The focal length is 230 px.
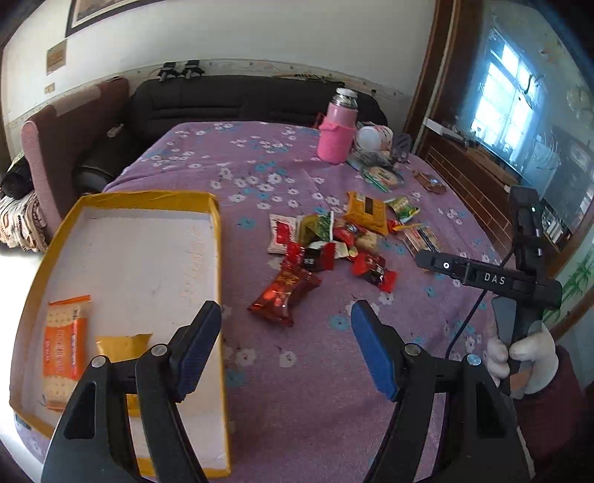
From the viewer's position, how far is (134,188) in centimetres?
33.6

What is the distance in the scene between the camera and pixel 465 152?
0.898 metres

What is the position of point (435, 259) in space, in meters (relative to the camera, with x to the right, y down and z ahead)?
(0.147, 0.015, 0.190)

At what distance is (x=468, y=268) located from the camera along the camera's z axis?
0.146 metres

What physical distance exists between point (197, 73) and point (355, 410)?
6.005 feet

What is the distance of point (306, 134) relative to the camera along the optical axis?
0.645 meters

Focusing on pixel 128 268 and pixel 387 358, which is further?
pixel 128 268

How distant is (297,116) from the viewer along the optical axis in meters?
1.373

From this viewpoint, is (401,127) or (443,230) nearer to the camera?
(443,230)

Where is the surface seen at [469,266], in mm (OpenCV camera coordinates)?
(153, 19, 145)

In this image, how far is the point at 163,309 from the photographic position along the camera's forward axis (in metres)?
0.211

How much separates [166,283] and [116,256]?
8.9cm

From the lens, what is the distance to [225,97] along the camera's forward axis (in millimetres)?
1231

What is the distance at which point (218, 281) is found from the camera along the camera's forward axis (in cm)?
20.5

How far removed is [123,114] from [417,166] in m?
1.811

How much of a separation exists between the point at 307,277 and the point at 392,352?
17.5cm

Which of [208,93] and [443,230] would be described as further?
[208,93]
